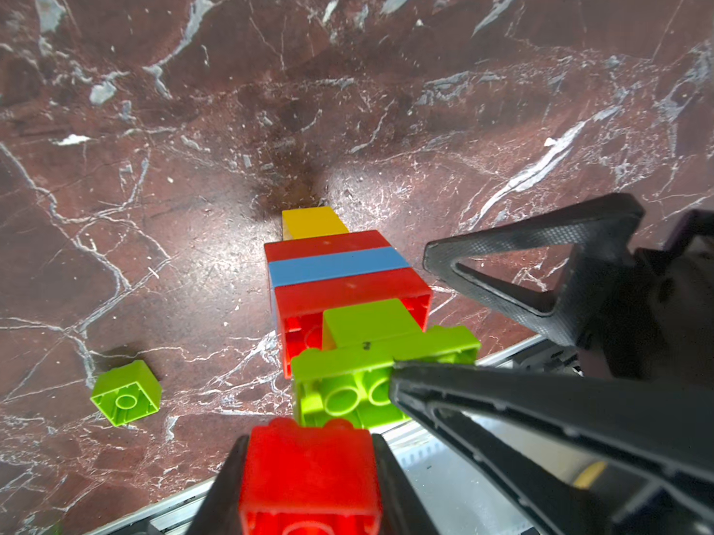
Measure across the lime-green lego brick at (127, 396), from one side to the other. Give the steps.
Physical size: about 3.7 cm
Edges: (116, 368), (136, 419)
Size in pixels = sqrt((136 - 116)^2 + (419 - 368)^2) = 55 px
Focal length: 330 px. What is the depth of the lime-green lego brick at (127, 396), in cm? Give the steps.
Distance = focal length * physical size / size in pixels = 330 * 3.7 / 55 = 22.2 cm
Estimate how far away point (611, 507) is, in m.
0.088
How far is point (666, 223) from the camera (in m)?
0.309
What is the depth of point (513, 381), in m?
0.087
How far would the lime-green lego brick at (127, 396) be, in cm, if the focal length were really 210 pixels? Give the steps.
Distance = focal length * physical size / size in pixels = 210 * 3.7 / 55 = 14.1 cm
